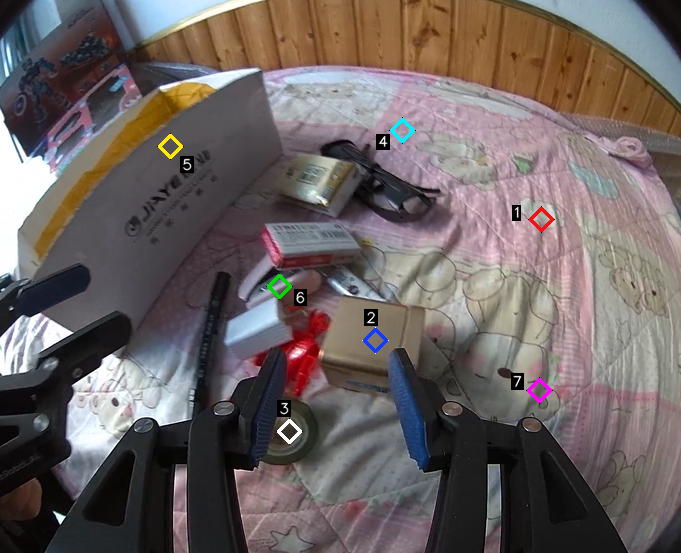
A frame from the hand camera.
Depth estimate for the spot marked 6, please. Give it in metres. around 0.196 m
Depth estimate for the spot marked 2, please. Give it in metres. around 0.146 m
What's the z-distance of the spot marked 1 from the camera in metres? around 0.238 m
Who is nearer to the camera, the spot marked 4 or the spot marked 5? the spot marked 5
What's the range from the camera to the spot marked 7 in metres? around 0.155 m
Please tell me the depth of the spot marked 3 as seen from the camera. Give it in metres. around 0.152 m
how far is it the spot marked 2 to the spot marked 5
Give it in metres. around 0.216 m
